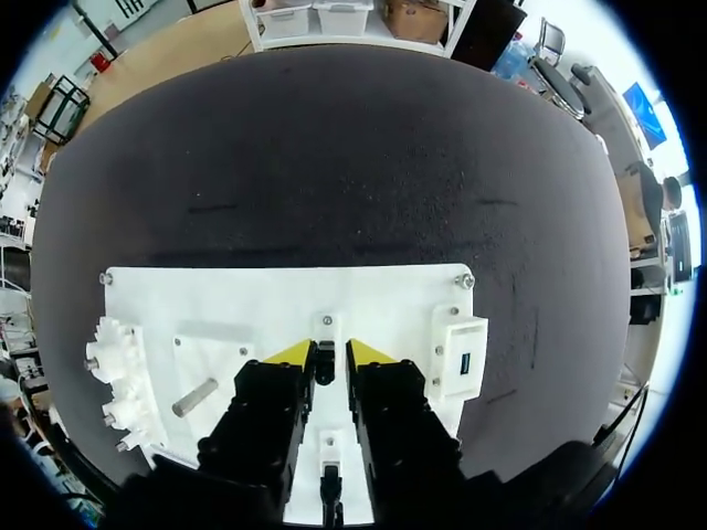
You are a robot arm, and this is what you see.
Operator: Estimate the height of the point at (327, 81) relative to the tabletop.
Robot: roughly 0.0 cm
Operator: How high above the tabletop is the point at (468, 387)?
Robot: roughly 2.8 cm
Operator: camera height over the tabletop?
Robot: roughly 14.0 cm
